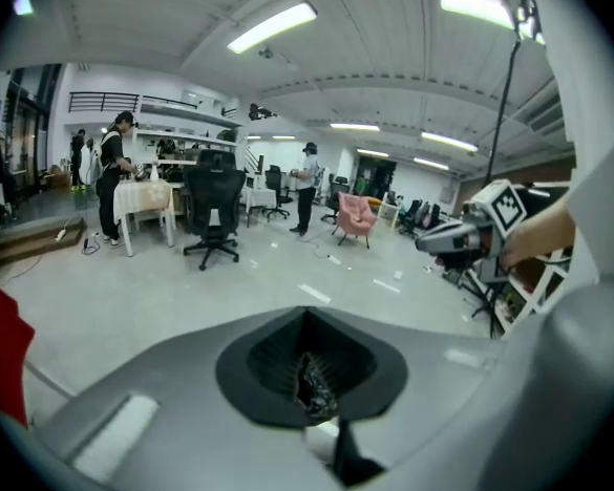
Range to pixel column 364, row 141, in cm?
It's roughly 499.9 cm from the lens.

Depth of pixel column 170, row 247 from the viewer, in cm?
Looks like 160.5 cm.

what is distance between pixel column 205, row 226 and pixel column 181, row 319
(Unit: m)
Around 0.810 m, point to point.

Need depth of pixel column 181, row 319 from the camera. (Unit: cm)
Around 91.2 cm.

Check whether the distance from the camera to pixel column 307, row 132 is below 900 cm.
Yep.

